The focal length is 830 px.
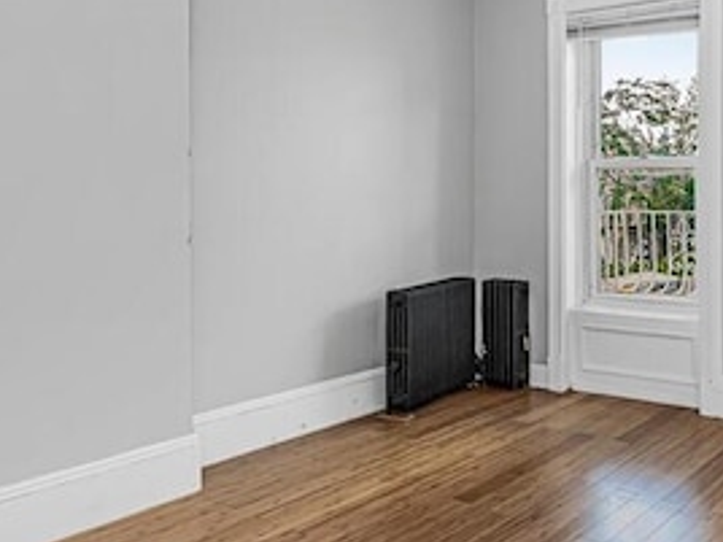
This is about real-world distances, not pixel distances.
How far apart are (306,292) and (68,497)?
1.39m

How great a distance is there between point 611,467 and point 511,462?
426 mm

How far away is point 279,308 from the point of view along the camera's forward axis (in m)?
4.02

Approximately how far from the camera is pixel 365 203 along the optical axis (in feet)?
14.4

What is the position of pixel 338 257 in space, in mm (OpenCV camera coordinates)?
(-83, -78, 4282)

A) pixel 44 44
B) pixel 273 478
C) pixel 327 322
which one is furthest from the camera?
pixel 327 322

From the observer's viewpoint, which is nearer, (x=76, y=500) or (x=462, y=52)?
(x=76, y=500)

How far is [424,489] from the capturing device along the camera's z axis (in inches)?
131

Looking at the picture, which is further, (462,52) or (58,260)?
(462,52)

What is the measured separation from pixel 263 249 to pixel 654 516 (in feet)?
6.76

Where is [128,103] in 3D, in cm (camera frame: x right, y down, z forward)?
(-81, -62, 320)

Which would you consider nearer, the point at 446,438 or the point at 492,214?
the point at 446,438

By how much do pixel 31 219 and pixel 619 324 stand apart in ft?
9.53

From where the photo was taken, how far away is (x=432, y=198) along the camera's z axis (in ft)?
15.7

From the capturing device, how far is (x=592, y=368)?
15.1 ft

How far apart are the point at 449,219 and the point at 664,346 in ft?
4.77

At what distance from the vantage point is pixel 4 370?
2.97 m

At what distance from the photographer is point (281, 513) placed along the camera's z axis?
10.5 ft

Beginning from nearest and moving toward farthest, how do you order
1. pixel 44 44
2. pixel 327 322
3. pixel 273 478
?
pixel 44 44, pixel 273 478, pixel 327 322

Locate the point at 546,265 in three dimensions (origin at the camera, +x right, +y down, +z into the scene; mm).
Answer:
(1081, -32, 4685)

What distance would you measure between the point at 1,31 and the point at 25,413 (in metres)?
1.23

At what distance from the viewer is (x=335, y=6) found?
4.14 metres

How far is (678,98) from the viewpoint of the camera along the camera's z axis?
4.16 metres
